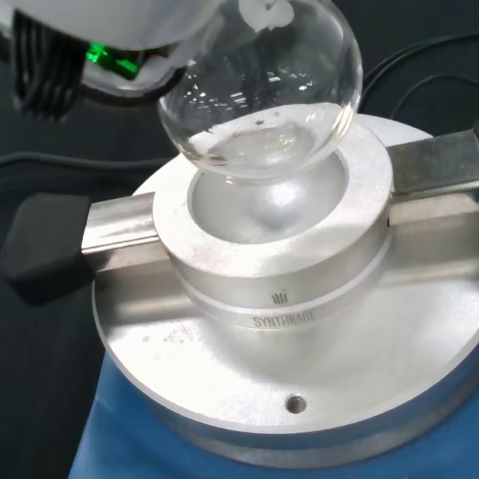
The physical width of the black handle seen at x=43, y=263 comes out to 1.1 inches.
